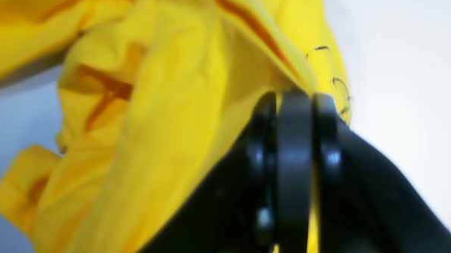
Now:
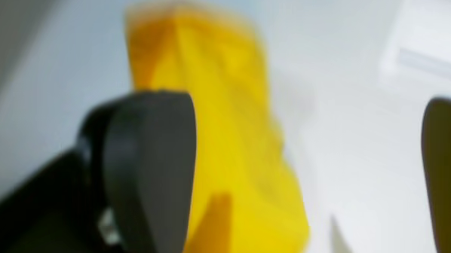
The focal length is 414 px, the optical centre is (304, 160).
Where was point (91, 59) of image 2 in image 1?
out of view
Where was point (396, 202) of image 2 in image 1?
out of view
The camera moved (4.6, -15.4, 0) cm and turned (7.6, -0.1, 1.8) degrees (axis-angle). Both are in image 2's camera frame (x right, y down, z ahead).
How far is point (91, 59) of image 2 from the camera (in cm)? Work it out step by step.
Same point in image 1: out of view, so can't triangulate
Depth ≈ 36.4 cm
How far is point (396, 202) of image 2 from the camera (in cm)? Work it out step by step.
Same point in image 1: out of view, so can't triangulate
Depth ≈ 33.9 cm
